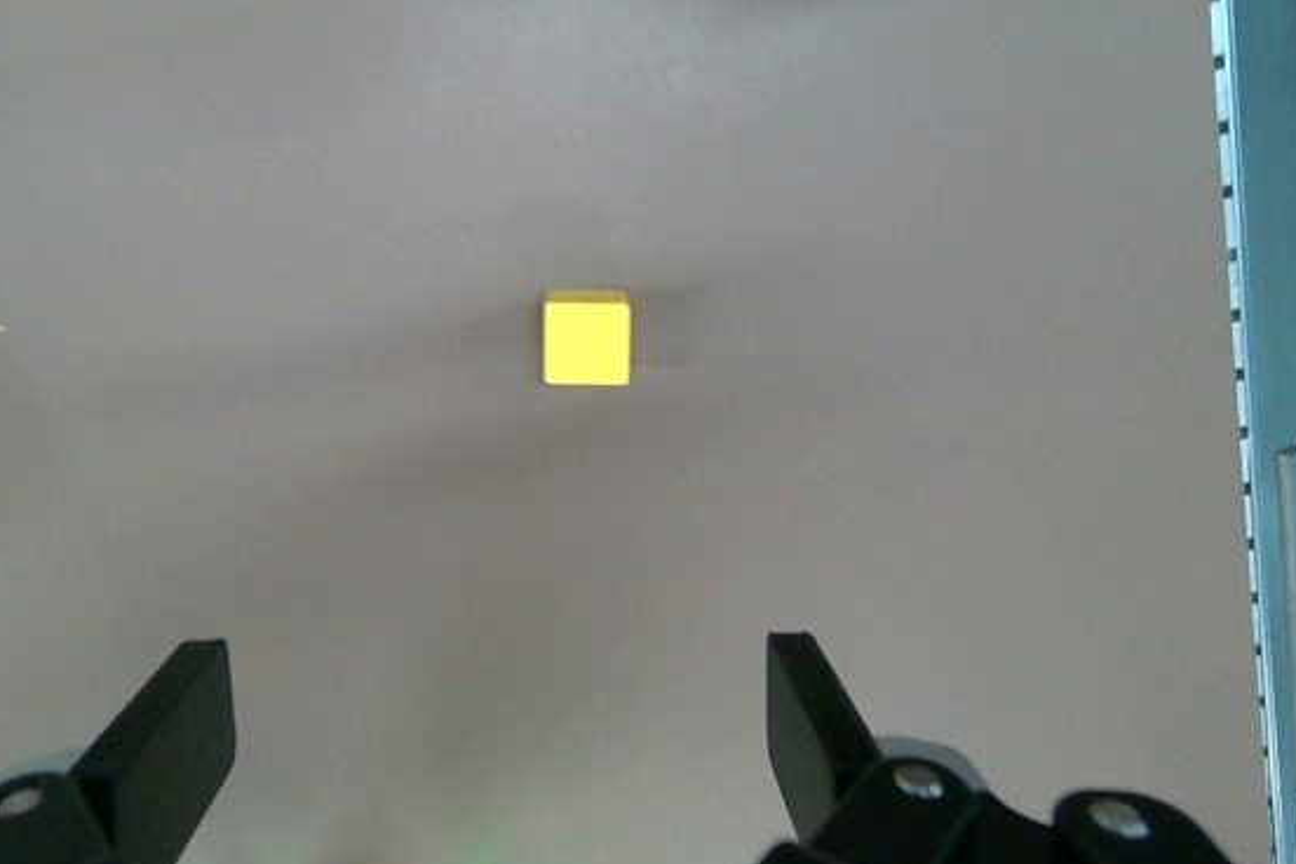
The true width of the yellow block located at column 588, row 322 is 5.0 cm.
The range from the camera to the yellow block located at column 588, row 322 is 53.4 cm.
